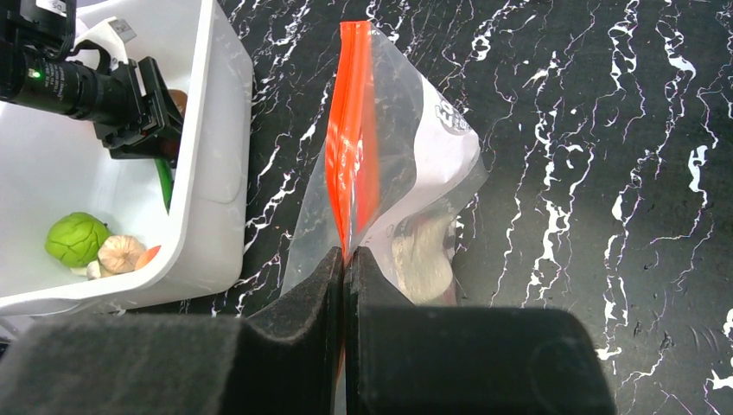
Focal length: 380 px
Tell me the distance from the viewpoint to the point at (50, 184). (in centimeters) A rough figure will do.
Around 50 cm.
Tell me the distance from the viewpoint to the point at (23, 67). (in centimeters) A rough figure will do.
Around 33 cm.
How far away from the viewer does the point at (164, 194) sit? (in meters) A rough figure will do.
Around 0.51 m.
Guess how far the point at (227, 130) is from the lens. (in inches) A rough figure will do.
Around 17 in.
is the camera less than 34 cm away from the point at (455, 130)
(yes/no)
Yes.
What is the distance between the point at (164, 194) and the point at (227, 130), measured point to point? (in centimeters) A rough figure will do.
Around 15 cm.
